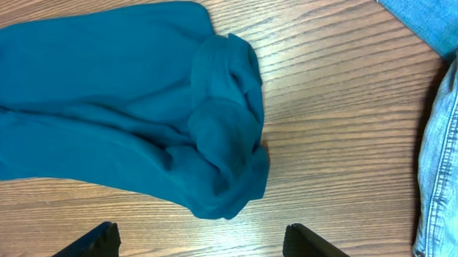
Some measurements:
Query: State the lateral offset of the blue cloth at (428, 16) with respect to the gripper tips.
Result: 228 millimeters right
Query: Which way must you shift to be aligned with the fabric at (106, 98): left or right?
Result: left
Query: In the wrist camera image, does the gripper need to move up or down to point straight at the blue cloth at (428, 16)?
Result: up
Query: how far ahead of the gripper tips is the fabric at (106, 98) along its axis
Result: 273 millimeters
